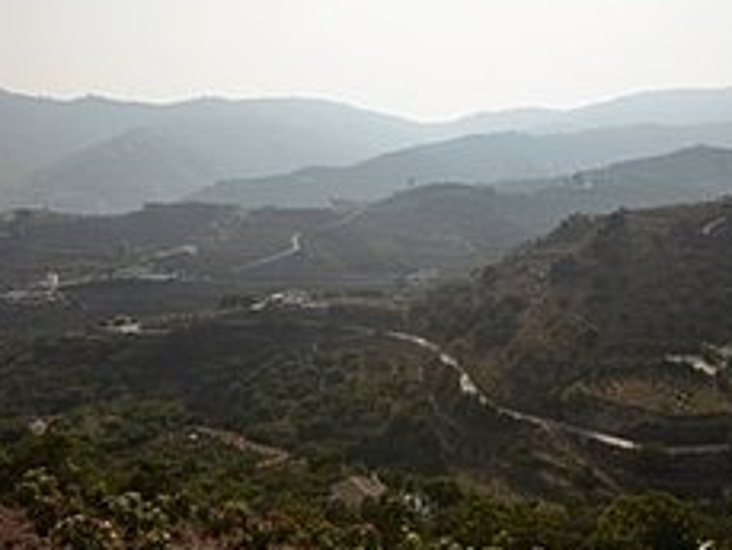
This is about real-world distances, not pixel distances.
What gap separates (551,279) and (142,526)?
6029 cm

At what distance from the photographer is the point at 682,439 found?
46.4 meters

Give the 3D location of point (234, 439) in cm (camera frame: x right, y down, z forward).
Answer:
(-723, 924, 5524)

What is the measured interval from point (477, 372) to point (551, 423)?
35.7ft

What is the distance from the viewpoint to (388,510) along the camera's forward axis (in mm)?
19433

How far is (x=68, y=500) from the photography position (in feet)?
51.1

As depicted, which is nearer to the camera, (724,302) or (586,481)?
(586,481)

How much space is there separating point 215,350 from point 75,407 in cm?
1484

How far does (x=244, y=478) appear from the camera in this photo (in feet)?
98.0

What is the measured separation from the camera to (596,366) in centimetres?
5508

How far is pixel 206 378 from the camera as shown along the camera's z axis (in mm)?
76174

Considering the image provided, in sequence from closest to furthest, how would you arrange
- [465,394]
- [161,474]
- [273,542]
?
[273,542] → [161,474] → [465,394]

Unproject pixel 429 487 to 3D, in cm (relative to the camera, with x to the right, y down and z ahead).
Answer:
(211, 661, 2990)

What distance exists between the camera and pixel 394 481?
111ft

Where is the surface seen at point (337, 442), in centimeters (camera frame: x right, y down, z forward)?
(-142, 937, 5423)

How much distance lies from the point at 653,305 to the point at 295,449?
2630 centimetres

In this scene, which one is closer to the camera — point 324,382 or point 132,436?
point 132,436

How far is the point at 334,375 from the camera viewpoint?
70090 millimetres

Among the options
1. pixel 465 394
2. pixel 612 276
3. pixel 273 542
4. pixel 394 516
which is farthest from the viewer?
pixel 612 276

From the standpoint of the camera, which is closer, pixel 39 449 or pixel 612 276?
pixel 39 449

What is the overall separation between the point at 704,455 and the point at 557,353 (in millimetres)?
14514

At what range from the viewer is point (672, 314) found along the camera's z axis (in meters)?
60.2

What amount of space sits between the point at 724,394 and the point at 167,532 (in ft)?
134
